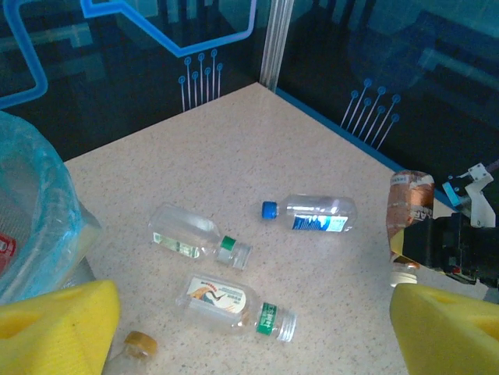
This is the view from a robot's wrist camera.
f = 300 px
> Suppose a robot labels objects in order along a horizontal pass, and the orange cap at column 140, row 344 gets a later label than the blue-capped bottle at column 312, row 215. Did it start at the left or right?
Right
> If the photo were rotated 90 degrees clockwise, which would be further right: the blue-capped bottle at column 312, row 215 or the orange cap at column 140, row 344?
The blue-capped bottle
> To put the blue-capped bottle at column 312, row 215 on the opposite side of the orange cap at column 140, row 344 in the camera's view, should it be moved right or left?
Left
